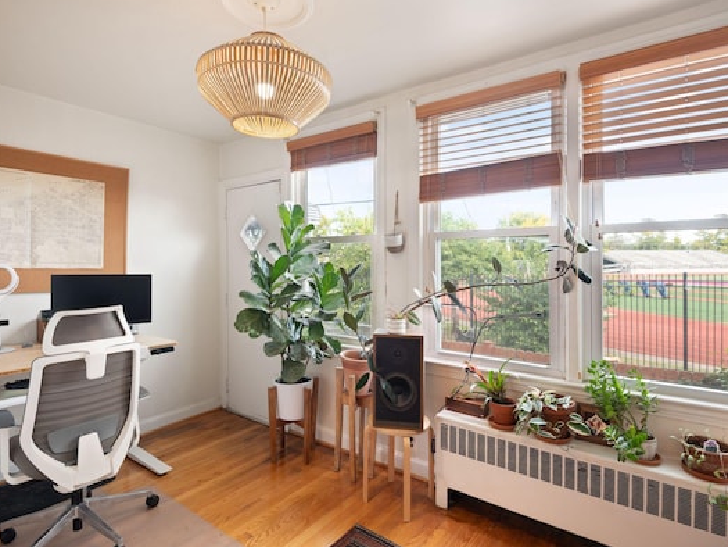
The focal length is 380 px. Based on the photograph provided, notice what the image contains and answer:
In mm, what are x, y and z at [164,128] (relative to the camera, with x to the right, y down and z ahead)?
(-1728, -1253, 3153)

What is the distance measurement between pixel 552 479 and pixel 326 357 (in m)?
1.54

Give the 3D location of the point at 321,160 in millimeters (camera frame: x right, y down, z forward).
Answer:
(-340, -880, 2903)

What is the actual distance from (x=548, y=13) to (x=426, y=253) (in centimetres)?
138

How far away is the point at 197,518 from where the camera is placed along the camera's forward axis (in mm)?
2028

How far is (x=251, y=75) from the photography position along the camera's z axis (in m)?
1.26

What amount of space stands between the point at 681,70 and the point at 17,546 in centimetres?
386

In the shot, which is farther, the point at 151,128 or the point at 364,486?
the point at 151,128

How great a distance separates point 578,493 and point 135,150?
12.1ft

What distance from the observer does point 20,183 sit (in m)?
2.39

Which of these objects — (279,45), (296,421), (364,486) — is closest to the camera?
(279,45)

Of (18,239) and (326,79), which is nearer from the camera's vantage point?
(326,79)

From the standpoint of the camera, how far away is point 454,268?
2.46 m

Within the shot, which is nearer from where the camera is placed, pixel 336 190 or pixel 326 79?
pixel 326 79

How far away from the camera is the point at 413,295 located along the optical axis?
2535 millimetres

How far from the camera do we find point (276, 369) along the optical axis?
128 inches

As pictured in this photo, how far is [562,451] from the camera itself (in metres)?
1.83

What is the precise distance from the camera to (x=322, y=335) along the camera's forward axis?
8.15ft

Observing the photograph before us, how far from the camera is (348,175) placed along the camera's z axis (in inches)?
113

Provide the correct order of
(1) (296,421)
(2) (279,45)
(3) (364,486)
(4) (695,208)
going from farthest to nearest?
(1) (296,421)
(3) (364,486)
(4) (695,208)
(2) (279,45)

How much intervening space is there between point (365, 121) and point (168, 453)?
2.80 meters

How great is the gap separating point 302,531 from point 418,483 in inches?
31.9

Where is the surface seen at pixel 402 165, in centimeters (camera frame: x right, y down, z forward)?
(26, -73, 256)
